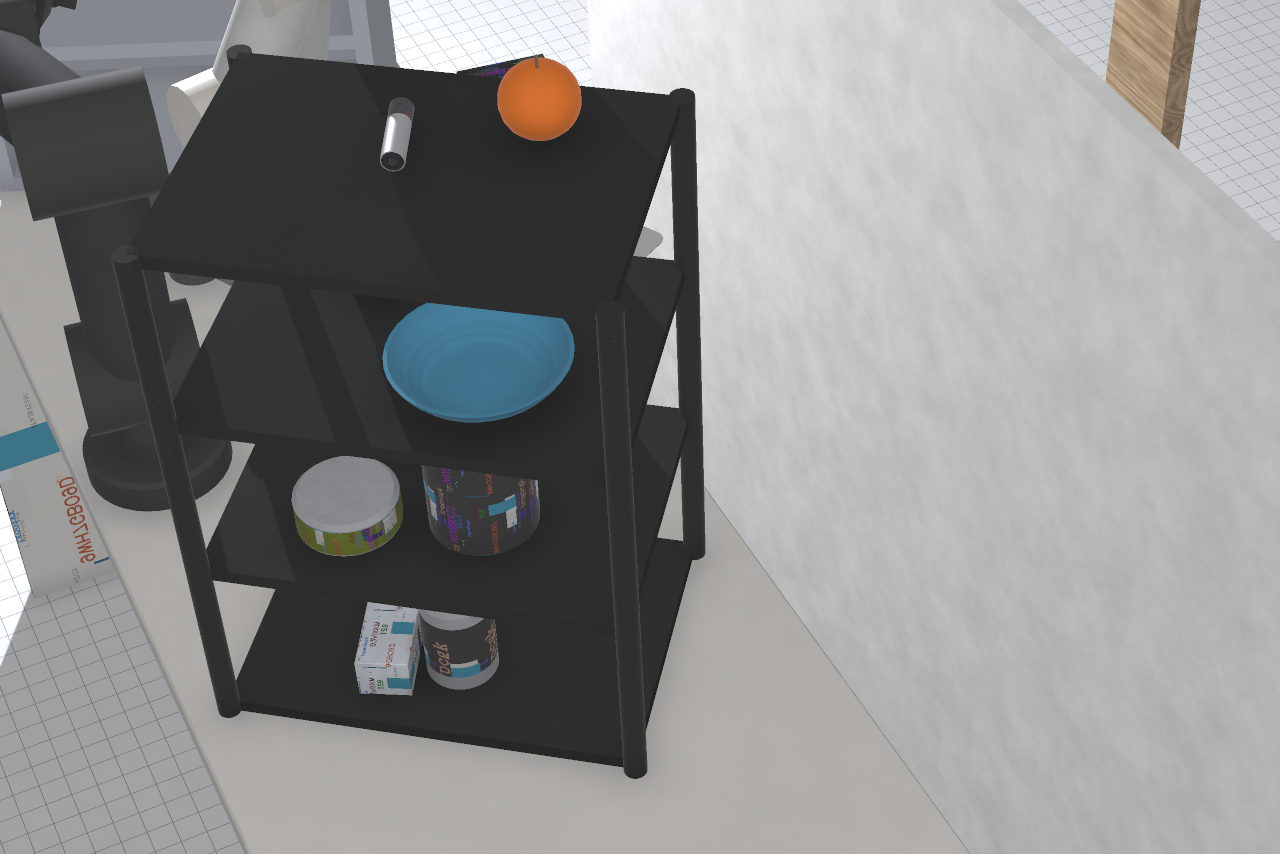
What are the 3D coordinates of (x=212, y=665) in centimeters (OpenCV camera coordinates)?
(-34.6, 19.3, 199.6)

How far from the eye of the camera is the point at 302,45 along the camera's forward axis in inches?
85.07

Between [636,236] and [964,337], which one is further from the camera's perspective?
[964,337]

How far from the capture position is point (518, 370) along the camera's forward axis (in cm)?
184.0

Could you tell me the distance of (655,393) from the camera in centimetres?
328.6

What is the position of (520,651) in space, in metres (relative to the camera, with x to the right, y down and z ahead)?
(-0.100, 0.188, 2.067)

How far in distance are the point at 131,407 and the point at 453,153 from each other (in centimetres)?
50.8

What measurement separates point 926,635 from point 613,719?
76.2cm

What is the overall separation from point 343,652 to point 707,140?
3.128 feet

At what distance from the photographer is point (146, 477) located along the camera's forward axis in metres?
2.200

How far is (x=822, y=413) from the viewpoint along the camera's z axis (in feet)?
9.055

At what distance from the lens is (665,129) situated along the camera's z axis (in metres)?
1.792

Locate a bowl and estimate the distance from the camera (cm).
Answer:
(476, 361), 184.9 cm

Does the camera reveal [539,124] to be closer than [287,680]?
Yes

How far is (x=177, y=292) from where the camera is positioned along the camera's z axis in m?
2.437

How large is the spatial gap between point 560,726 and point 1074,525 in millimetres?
559

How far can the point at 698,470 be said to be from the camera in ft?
6.819

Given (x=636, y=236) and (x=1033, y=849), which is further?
(x=1033, y=849)
